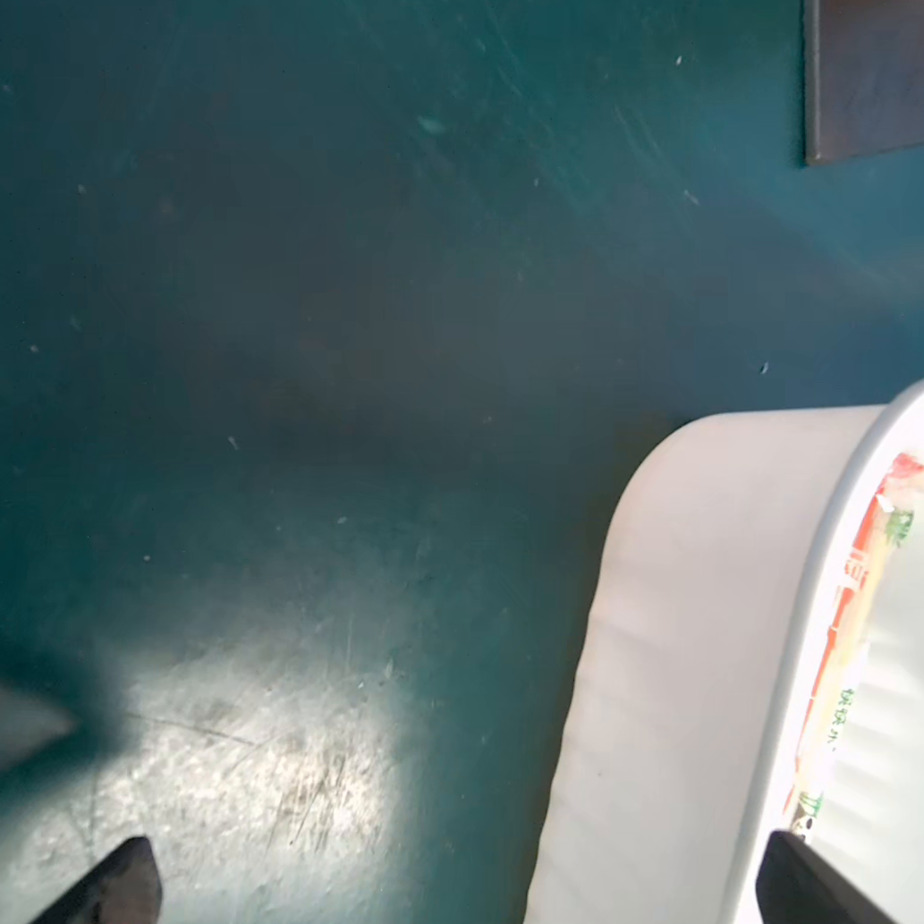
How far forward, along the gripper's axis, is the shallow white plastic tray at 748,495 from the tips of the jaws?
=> 4.4 centimeters from the fingertips.
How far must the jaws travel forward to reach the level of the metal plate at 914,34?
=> About 17.0 centimeters, forward only.
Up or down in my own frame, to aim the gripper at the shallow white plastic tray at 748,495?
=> It's up in the gripper's frame.
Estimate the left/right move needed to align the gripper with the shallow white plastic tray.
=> Just about 5.7 centimeters right.
